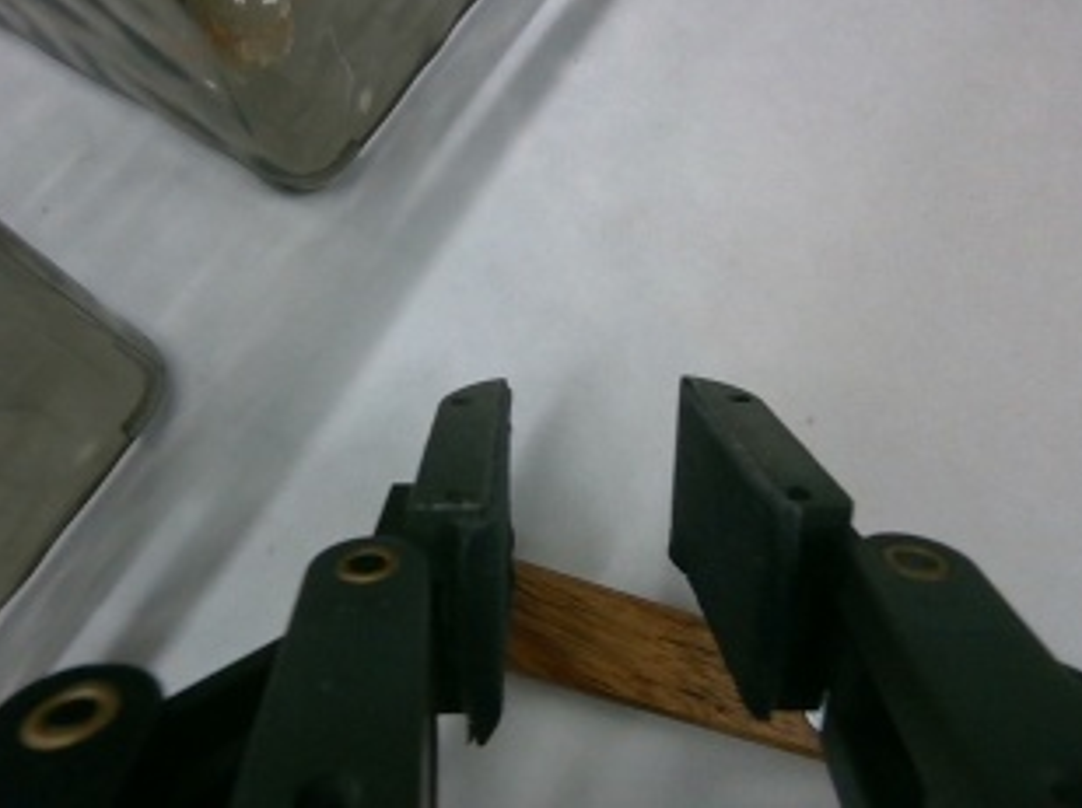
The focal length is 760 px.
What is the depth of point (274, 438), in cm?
12.6
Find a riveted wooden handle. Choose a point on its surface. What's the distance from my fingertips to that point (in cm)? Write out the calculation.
Where the fingertips would meet: at (596, 439), depth ≈ 11.4 cm
Riveted wooden handle: at (607, 641), depth ≈ 10.9 cm
Forward = object depth − fingertip depth = 10.9 − 11.4 = -0.5 cm
Right of the fingertips ≈ 0.1 cm
Down from the fingertips ≈ 2.9 cm
Straight-line distance = √(forward² + right² + down²) = √((-0.5)² + 0.1² + 2.9²) = 2.9 cm
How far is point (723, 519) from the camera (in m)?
0.085
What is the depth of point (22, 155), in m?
0.138
